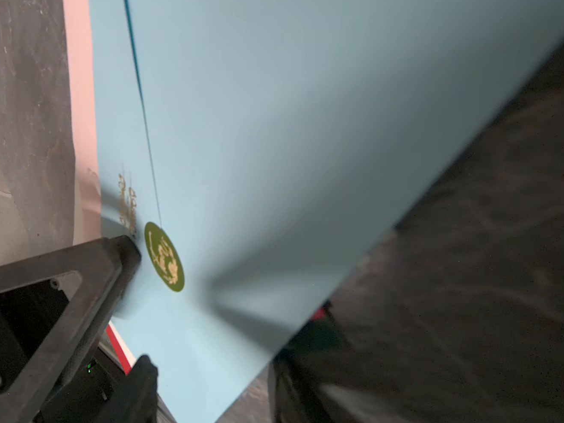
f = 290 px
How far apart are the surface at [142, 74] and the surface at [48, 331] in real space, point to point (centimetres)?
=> 10.8 centimetres.
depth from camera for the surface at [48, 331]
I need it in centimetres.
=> 10.6 centimetres.
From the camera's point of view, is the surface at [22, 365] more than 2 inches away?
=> Yes.
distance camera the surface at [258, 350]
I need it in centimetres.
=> 9.9 centimetres.
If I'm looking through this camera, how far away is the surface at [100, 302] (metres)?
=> 0.106 metres.
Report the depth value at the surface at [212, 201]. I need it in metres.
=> 0.084 metres.
